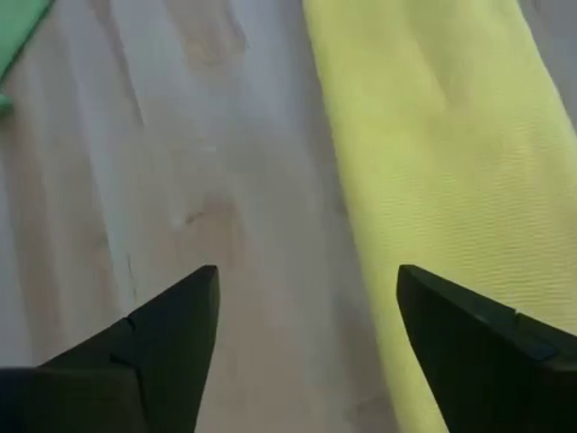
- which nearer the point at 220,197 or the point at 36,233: the point at 220,197
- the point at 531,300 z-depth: 15.9 cm
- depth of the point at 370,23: 21.2 cm
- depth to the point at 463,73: 18.9 cm
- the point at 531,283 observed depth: 16.1 cm
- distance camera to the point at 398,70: 19.9 cm
